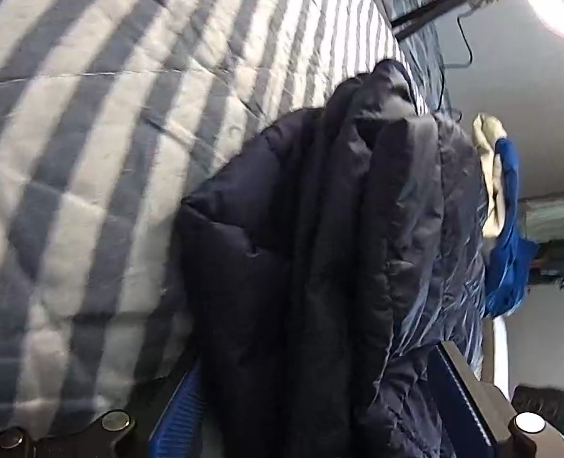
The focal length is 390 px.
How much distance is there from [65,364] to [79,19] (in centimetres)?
8.9

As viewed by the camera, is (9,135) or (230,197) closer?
(9,135)

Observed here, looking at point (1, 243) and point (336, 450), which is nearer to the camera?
point (1, 243)

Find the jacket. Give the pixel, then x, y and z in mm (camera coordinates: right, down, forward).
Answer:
(336, 288), at (15, 17, 107)

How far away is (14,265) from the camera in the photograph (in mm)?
71

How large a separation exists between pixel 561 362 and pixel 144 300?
350.8cm

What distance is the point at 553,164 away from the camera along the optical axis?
2019mm

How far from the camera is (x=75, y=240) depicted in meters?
0.085

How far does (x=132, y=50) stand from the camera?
0.102 metres

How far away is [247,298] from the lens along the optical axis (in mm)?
107

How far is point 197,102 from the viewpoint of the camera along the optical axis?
126 millimetres

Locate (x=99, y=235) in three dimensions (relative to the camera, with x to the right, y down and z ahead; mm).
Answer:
(-47, 1, 92)

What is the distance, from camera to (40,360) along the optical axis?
0.072 m

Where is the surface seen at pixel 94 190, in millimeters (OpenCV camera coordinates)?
(-48, -10, 91)

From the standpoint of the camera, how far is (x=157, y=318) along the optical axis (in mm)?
104

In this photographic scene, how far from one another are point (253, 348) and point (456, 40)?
1.870 meters

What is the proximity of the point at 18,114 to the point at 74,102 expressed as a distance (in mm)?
17

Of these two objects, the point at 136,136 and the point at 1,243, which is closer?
the point at 1,243
